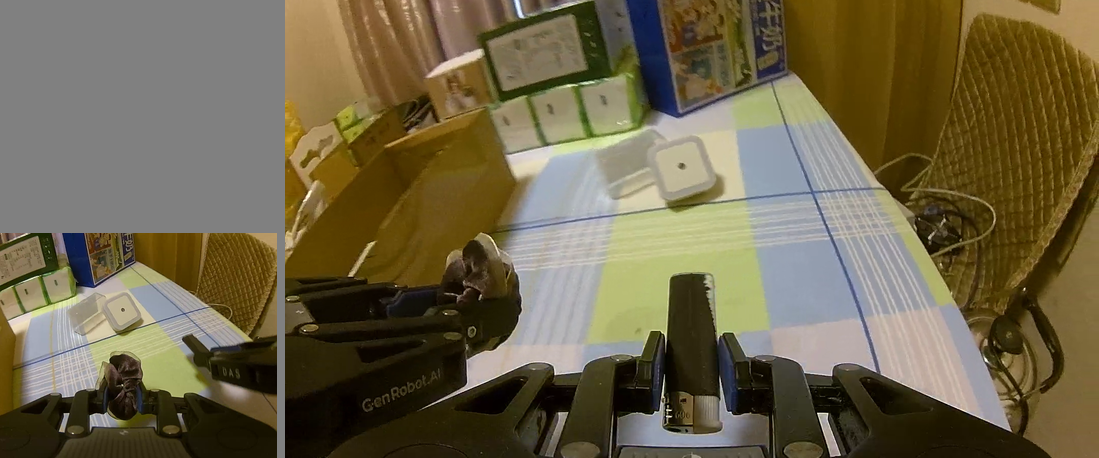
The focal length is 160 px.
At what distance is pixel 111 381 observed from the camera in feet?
0.440

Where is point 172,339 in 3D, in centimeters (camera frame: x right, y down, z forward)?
(6.4, -1.1, 30.7)

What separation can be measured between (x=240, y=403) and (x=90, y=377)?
0.790ft

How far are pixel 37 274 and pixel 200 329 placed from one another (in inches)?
17.02

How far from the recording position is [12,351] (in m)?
0.277

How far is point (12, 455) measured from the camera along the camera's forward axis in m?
0.034

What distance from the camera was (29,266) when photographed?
32.3cm

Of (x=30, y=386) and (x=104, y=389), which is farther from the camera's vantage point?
(x=30, y=386)

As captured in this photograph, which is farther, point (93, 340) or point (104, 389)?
point (93, 340)

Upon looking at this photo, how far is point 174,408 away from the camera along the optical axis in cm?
8.0

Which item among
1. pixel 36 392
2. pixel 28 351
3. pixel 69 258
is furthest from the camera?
pixel 69 258

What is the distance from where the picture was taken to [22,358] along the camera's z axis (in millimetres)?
275

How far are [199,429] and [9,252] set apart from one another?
494mm

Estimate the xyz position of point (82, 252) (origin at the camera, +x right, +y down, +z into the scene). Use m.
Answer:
(-0.157, -0.270, 0.396)

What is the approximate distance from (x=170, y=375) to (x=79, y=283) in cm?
42.1

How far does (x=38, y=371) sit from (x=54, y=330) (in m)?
0.114

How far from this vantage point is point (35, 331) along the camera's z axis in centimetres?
33.5

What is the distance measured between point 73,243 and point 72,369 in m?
0.371

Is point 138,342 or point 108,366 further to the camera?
point 138,342

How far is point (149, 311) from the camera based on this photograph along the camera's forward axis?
1.226ft

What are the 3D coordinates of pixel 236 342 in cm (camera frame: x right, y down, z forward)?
(20.4, -0.4, 29.4)

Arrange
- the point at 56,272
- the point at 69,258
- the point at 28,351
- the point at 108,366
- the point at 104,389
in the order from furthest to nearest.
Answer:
1. the point at 69,258
2. the point at 56,272
3. the point at 28,351
4. the point at 108,366
5. the point at 104,389

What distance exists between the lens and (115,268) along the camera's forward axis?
53.8 cm
